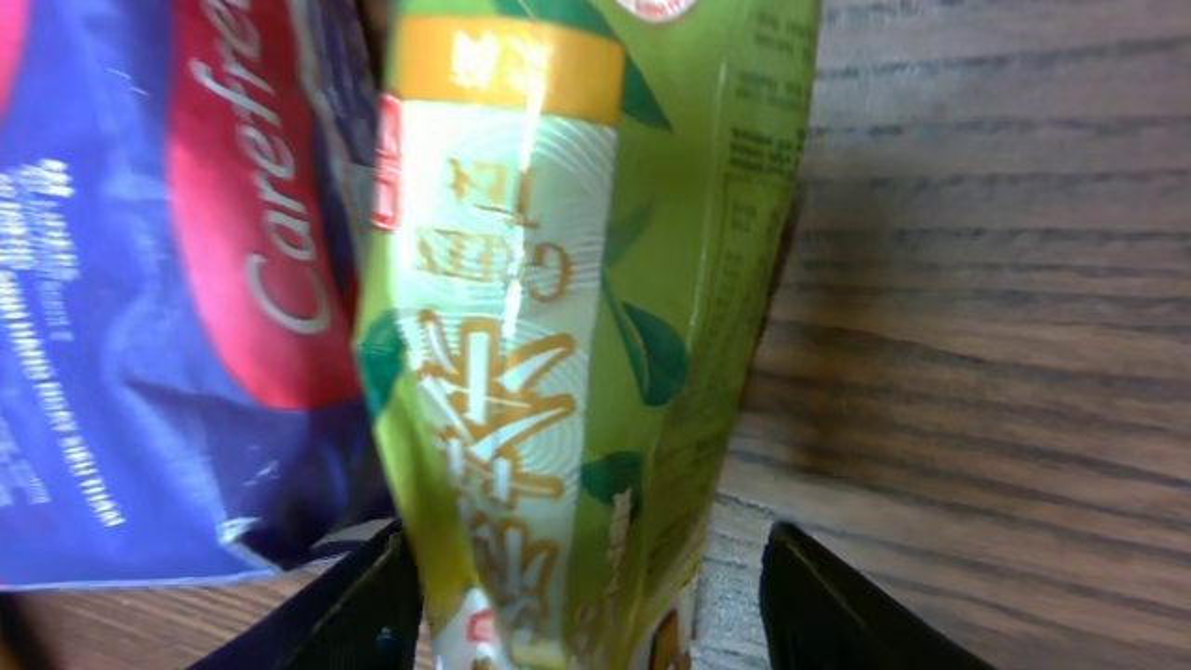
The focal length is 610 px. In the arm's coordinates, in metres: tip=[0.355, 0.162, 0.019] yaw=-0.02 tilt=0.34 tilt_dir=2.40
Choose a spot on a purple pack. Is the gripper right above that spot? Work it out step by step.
Purple pack: at (192, 473)
Going straight down, the gripper lands at: (626, 476)
Error right in the picture ≈ -0.047 m
Error up in the picture ≈ 0.018 m
Picture right, in the arm's axes = (cos(yaw), sin(yaw)) = (cos(-0.02), sin(-0.02)) = (1.000, -0.020)
Picture up, in the arm's axes = (-sin(yaw), cos(yaw)) = (0.020, 1.000)
Move = error right × picture right + error up × picture up = -0.047 × (1.000, -0.020) + 0.018 × (0.020, 1.000) = (-0.047, 0.019) m
Target = tip + move = (0.355, 0.162) + (-0.047, 0.019) = (0.308, 0.181) m
Length of the move = √((-0.047)² + 0.019²) = 0.051 m
Lined up (within 0.02 m)? 0.051 ≥ 0.02, so no
